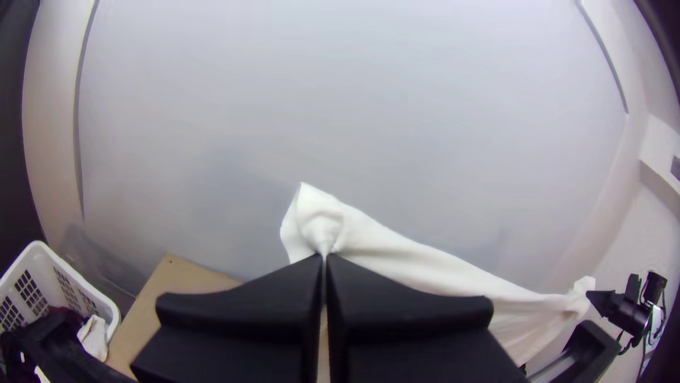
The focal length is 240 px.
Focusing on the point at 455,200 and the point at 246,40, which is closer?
the point at 246,40

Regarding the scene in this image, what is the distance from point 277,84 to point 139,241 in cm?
57.1

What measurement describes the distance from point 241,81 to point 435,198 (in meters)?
0.454

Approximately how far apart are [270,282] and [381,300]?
3.1 cm

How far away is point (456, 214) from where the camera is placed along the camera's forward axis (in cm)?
51.0

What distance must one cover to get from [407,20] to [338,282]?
45.0cm

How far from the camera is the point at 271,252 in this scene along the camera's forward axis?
21.75 inches

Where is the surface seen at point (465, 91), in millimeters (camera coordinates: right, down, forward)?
(278, -204, 388)

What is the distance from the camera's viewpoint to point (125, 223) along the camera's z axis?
0.517 meters

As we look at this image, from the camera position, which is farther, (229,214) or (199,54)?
(229,214)

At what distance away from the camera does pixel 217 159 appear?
1.456ft

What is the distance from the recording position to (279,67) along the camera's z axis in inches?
14.65

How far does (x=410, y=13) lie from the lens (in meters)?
0.323

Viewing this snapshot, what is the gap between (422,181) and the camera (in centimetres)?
47.5

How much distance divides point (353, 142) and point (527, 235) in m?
0.623

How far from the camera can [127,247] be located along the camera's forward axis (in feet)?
1.833

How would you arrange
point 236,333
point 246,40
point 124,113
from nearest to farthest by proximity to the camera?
point 236,333 < point 246,40 < point 124,113

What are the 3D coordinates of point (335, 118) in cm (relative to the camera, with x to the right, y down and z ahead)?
(2.2, -13.8, 41.6)

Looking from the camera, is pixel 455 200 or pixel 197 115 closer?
pixel 197 115

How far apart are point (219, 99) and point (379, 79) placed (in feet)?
0.941

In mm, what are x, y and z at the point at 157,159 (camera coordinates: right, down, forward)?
(-356, -79, 436)

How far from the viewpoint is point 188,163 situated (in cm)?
44.4

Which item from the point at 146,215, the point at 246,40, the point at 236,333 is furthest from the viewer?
the point at 146,215
